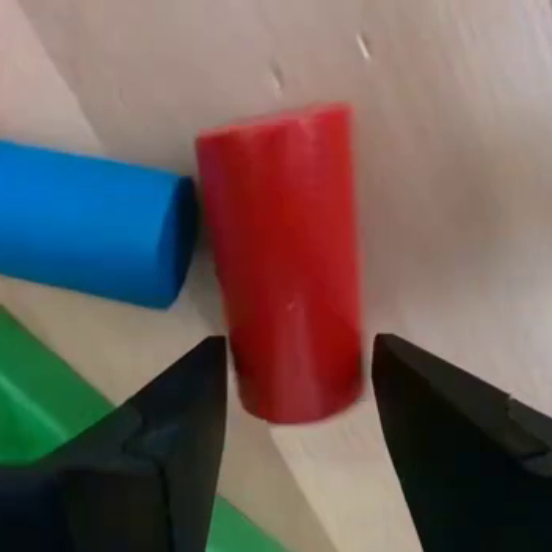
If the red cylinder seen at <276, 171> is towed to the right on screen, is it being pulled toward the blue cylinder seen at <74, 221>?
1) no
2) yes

1

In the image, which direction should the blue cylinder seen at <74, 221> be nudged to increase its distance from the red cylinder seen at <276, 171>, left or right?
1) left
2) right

1

